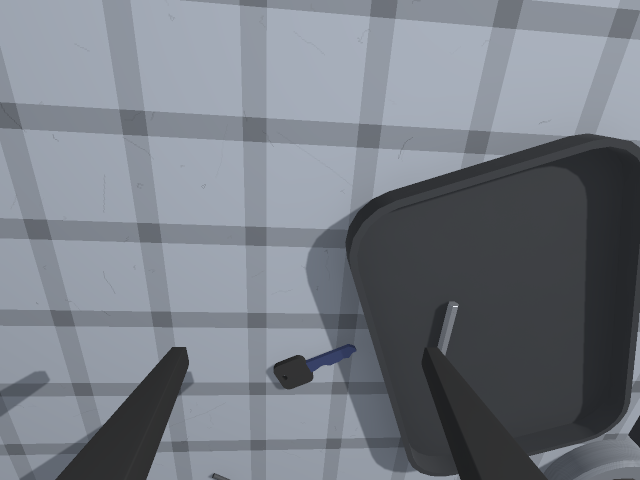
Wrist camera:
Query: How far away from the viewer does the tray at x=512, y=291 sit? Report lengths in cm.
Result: 21.2cm
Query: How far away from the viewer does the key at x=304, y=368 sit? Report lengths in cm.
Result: 22.5cm
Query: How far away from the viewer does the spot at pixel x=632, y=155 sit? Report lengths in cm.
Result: 17.0cm
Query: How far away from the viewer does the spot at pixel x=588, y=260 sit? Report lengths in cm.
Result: 20.7cm
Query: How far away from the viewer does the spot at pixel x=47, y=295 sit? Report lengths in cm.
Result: 19.6cm
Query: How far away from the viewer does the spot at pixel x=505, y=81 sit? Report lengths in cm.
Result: 16.6cm
